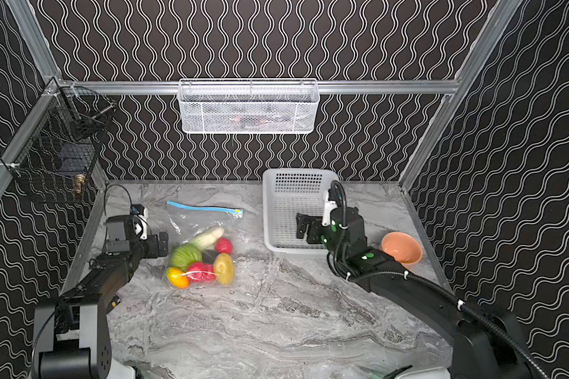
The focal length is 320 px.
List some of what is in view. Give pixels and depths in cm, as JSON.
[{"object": "white daikon radish", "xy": [204, 240], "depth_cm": 101.6}, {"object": "yellow potato", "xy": [224, 264], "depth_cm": 91.2}, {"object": "red yellow mango", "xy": [174, 276], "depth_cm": 87.8}, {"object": "green cabbage", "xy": [185, 253], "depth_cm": 92.0}, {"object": "clear zip top bag", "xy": [204, 247], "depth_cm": 101.9}]
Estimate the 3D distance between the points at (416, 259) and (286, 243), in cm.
38.4
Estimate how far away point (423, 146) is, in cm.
110.7
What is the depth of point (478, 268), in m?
0.88
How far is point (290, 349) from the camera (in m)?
0.85
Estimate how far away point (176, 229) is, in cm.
104.1
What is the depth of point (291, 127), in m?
0.92
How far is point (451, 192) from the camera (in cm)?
100.5
